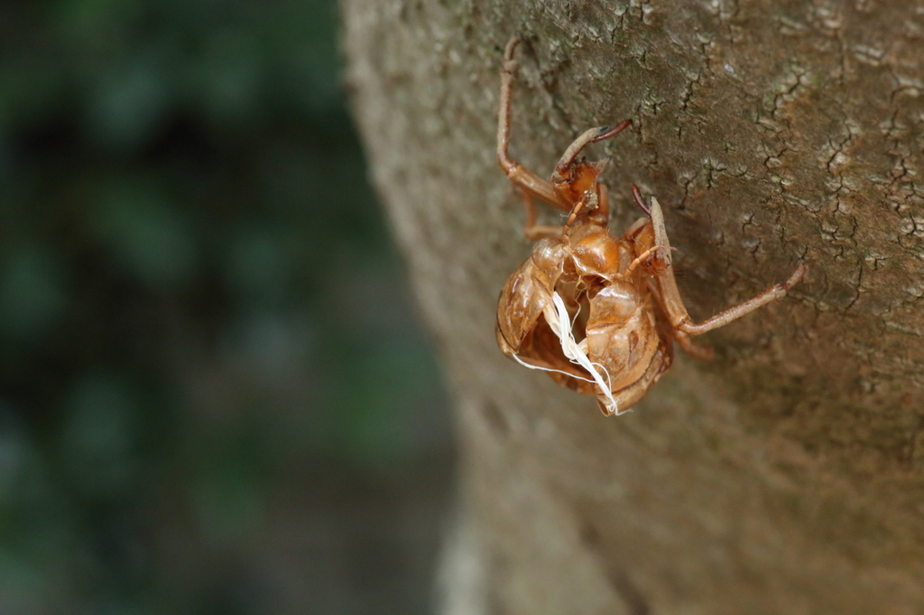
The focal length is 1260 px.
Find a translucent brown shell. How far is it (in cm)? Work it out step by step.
Location: (595, 281)
Edges: (507, 43), (646, 390)
Span in the image = √((646 - 507)² + (390 - 43)²) = 374 px
Real span ≈ 3.1 cm
Depth = focal length × real span / span in the image = 1260 × 3.1 / 374 = 10.4 cm
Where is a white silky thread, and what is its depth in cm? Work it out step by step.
Location: (575, 353)
Edges: (551, 293), (615, 414)
Span in the image = √((615 - 551)² + (414 - 293)²) = 137 px
Real span ≈ 1.1 cm
Depth = focal length × real span / span in the image = 1260 × 1.1 / 137 = 10.1 cm
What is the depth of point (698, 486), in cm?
11.7
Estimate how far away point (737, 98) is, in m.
0.080
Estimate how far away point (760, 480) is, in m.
0.111
